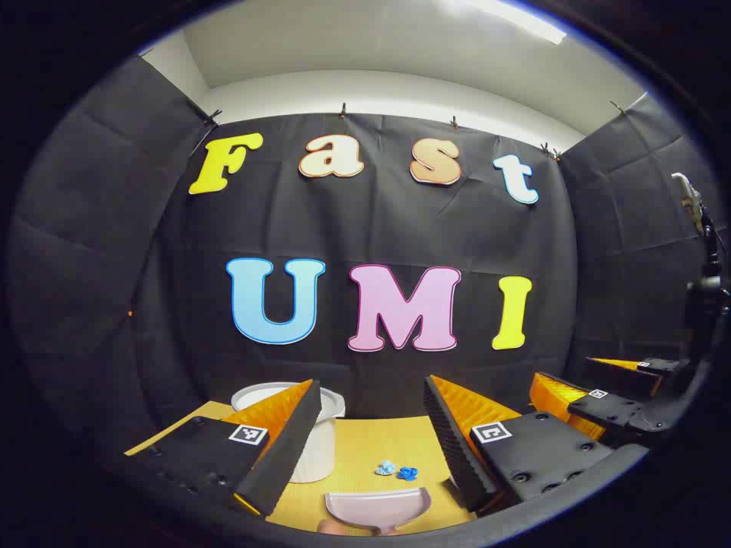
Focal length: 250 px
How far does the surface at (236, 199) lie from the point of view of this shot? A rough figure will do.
730 mm

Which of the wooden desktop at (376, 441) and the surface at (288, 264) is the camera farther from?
the surface at (288, 264)

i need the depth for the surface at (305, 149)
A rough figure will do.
771 mm

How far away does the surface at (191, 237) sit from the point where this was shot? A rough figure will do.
713 mm

